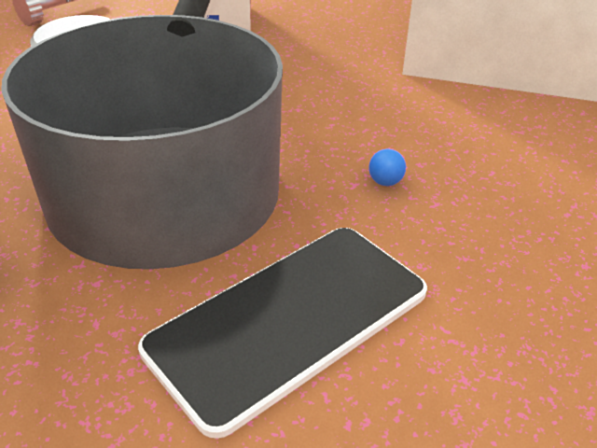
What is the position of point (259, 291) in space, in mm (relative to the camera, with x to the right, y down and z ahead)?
(-22, 39, 371)

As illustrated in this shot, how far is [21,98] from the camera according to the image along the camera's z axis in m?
0.407

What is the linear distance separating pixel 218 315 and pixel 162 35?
0.747ft

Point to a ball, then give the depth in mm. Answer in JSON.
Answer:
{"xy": [387, 167], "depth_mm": 449}

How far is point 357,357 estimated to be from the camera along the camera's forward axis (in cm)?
34.6

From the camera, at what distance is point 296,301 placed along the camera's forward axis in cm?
36.6

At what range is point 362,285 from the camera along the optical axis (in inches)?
14.83

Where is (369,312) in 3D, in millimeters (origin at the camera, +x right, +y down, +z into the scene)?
(40, 50, 360)

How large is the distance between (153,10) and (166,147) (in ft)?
1.427

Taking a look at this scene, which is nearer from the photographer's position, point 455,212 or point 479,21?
point 455,212

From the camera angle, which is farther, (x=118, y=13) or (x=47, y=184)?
(x=118, y=13)

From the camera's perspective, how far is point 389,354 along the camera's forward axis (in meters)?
0.348

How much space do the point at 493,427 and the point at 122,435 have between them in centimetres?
18.1

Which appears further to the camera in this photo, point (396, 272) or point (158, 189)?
point (396, 272)

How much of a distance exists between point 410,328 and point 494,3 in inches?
12.73

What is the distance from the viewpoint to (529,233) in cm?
42.9

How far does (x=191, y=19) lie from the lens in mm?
461

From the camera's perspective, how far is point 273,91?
0.379 meters
